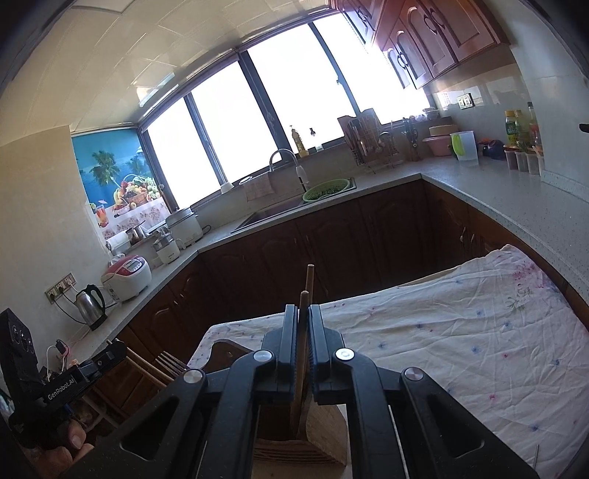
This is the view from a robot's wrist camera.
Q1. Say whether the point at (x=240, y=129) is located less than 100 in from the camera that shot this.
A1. Yep.

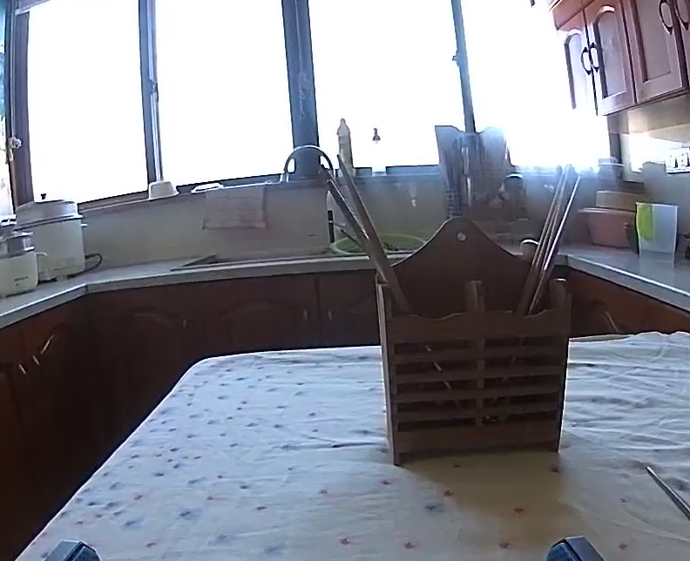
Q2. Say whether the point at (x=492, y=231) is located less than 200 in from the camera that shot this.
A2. Yep.

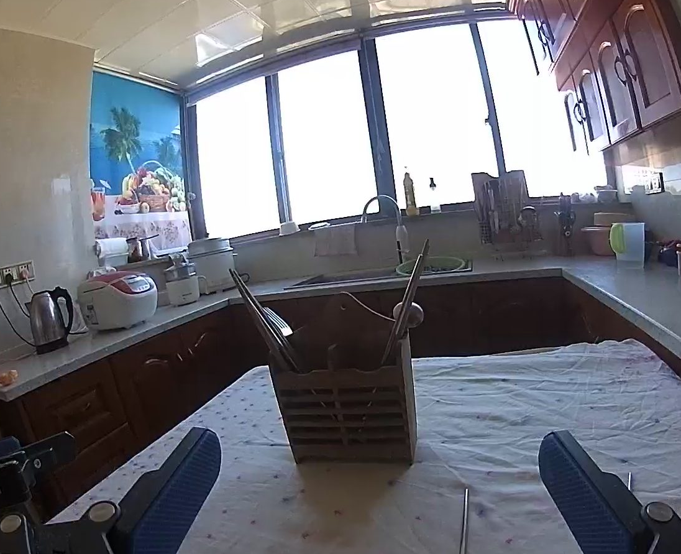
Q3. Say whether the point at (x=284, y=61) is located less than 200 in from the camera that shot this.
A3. Yep.

